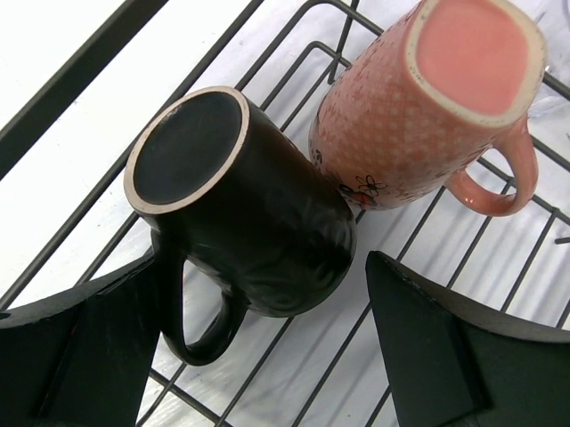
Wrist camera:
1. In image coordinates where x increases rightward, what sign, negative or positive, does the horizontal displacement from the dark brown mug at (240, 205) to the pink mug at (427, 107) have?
Positive
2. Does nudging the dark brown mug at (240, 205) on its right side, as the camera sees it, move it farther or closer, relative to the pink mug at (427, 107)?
Farther
